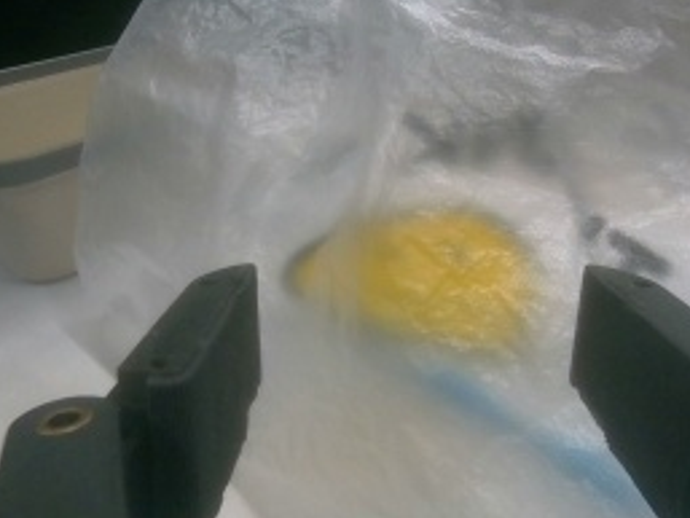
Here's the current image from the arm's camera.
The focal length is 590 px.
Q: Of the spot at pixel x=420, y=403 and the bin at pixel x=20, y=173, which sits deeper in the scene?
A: The bin at pixel x=20, y=173 is the more distant one.
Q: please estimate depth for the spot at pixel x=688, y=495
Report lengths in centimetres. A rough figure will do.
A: The depth is 8 centimetres.
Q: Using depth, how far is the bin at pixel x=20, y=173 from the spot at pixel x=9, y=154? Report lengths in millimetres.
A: About 198 millimetres.
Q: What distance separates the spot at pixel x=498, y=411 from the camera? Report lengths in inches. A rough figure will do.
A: That's 11 inches.
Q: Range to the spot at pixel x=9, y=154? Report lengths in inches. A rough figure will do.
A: Estimated at 20 inches.
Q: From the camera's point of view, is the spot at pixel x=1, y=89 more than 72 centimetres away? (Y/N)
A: N
